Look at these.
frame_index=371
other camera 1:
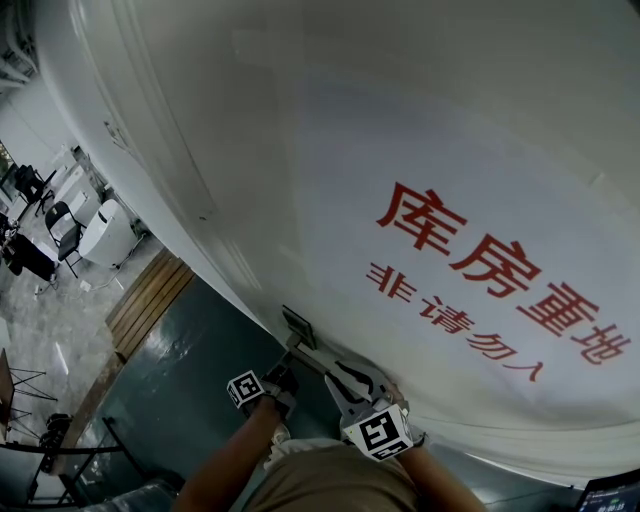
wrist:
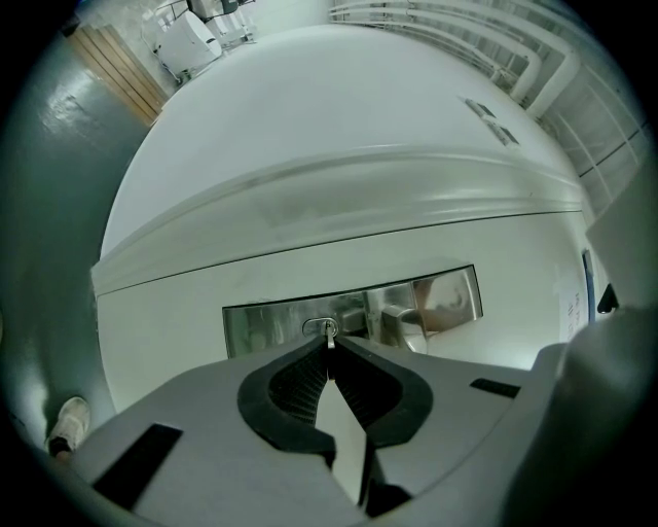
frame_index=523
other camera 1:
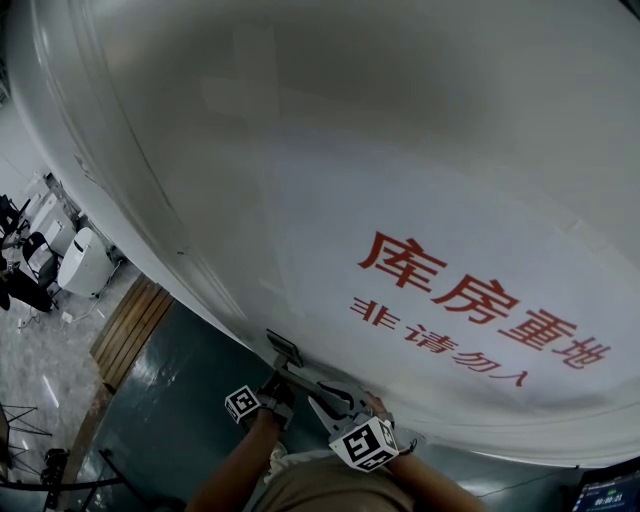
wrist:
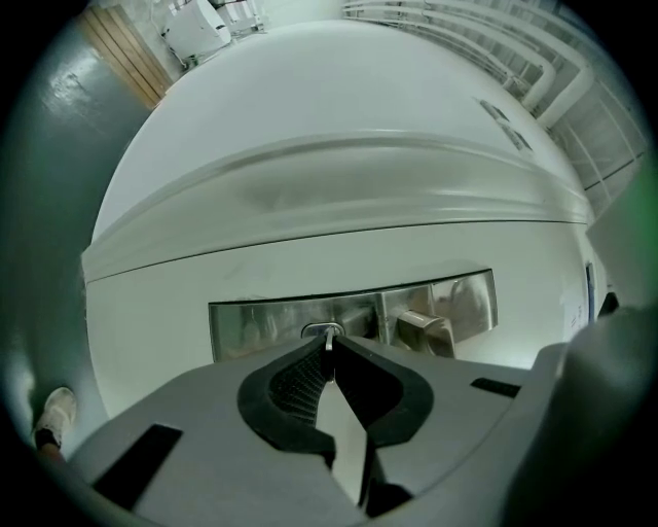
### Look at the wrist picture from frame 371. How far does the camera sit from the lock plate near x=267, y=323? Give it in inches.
Approximately 6.3 inches.

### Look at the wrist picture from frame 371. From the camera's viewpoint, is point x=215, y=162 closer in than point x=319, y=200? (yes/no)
No.

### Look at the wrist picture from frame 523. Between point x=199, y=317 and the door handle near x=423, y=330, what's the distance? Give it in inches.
Approximately 8.4 inches.

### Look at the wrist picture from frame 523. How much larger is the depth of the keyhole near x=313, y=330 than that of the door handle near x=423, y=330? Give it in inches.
Approximately 1.9 inches.

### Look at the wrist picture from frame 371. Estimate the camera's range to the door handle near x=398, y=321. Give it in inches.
Approximately 4.1 inches.

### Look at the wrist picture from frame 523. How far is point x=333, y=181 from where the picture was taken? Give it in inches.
Approximately 5.7 inches.

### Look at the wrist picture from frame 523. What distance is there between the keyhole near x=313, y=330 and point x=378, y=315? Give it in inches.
Approximately 2.3 inches.

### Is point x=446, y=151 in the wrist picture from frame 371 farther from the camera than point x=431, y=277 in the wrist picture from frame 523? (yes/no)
Yes.

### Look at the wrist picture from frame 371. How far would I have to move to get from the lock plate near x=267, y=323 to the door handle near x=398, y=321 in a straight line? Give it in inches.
Approximately 5.2 inches.

